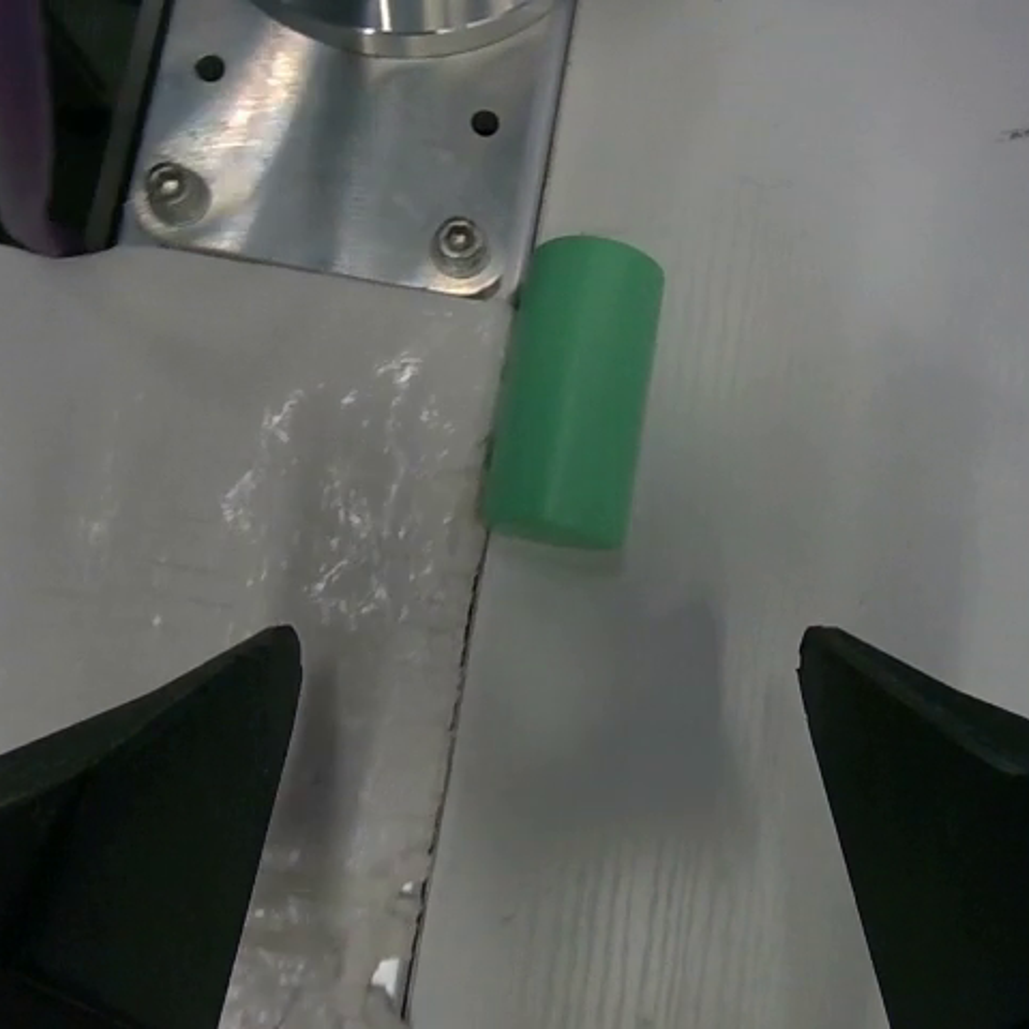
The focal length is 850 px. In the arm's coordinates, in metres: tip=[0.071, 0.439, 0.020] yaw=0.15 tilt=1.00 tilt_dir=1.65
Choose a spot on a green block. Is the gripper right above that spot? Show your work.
Green block: pixel (575, 391)
Going straight down, the gripper lands at: (539, 629)
Offset right in the picture: about 0.005 m
Offset up in the picture: about 0.048 m
Picture right, in the arm's axes = (cos(yaw), sin(yaw)) = (cos(0.15), sin(0.15)) = (0.989, 0.149)
Picture up, in the arm's axes = (-sin(yaw), cos(yaw)) = (-0.149, 0.989)
Move = offset right * picture right + offset up * picture up = 0.005 * (0.989, 0.149) + 0.048 * (-0.149, 0.989) = (-0.002, 0.048) m
Target = tip + move = (0.071, 0.439) + (-0.002, 0.048) = (0.069, 0.487) m
Distance to move = sqrt((-0.002)^2 + 0.048^2) = 0.048 m
Lined up (within 0.02 m)? 0.048 >= 0.02, so no
